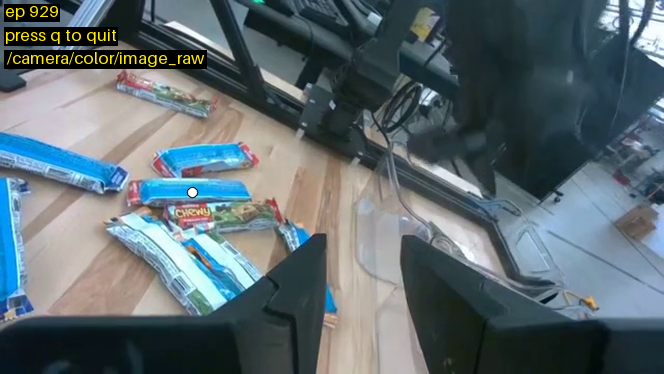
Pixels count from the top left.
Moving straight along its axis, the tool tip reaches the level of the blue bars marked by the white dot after 21.7 centimeters.
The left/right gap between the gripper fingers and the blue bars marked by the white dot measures 15.3 centimeters left.
